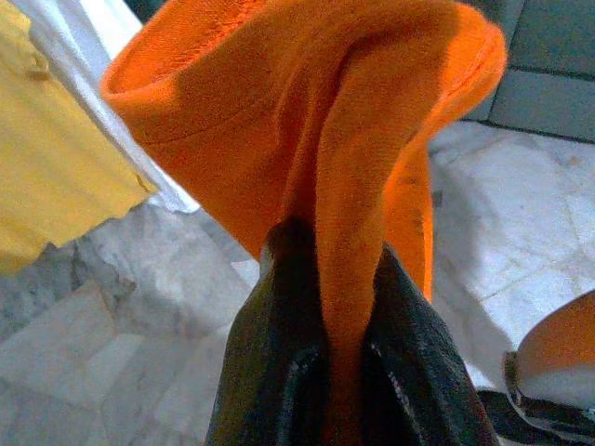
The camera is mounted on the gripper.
estimated depth of the point at <227, 298> = 88 cm
the point at <345, 329> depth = 6 cm
deeper of the point at <186, 326> and the point at <331, 100> = the point at <186, 326>
lens-to-point at <44, 204> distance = 86 cm
camera depth of the point at <328, 19> = 6 cm
distance camera to the point at <223, 290> = 89 cm
